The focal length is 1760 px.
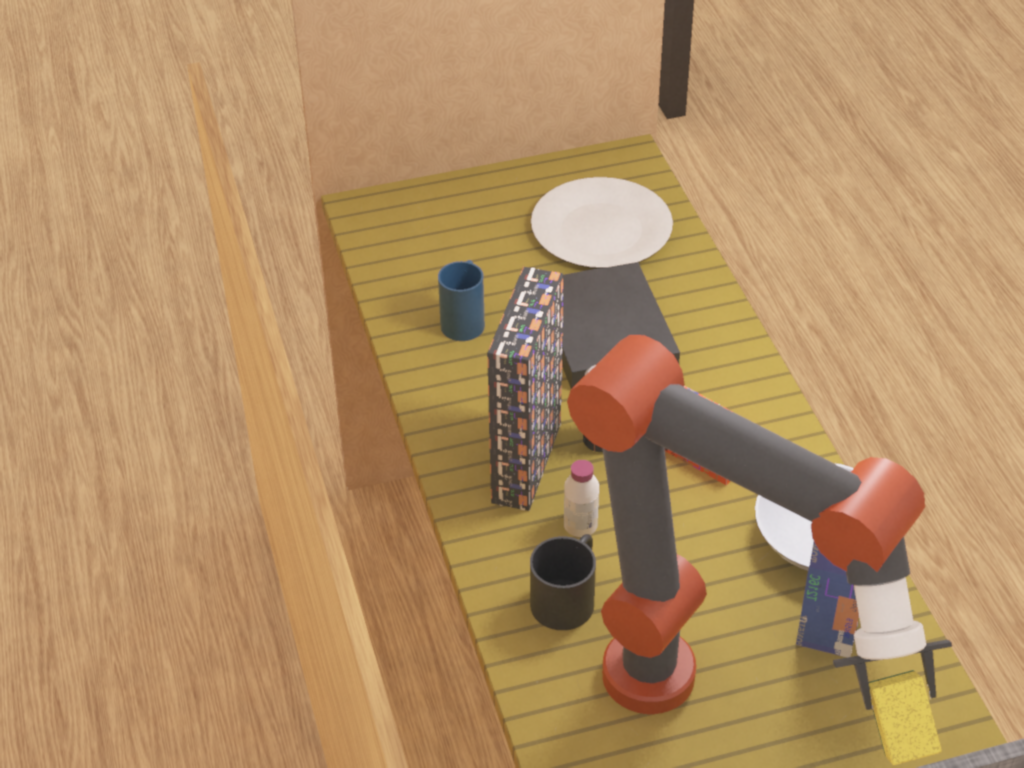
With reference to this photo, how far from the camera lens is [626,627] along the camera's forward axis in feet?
6.92

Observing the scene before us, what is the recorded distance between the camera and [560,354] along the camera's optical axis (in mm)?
2449

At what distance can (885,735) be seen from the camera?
1932mm

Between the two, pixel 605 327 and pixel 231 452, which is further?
pixel 231 452

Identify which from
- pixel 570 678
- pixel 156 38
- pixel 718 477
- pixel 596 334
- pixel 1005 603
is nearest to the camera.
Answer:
pixel 570 678

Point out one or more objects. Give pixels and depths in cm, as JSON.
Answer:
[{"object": "sponge", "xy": [904, 717], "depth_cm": 193.0}]

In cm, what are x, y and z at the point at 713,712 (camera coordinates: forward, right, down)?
(220.0, 25.2, 41.1)

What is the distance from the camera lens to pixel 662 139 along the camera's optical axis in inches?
167.87

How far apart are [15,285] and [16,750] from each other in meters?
1.24

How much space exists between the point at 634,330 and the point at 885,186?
1682 mm

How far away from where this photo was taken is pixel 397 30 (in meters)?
2.77

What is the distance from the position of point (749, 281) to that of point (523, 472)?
162.6cm

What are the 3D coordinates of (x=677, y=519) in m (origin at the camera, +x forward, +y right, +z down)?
(2.428, 0.229, 0.187)

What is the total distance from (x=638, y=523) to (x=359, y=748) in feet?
1.53

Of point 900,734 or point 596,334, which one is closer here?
point 900,734

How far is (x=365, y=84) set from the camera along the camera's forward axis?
281.7 cm

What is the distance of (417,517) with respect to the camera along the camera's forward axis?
3408 millimetres

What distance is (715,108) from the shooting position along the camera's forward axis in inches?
171.35
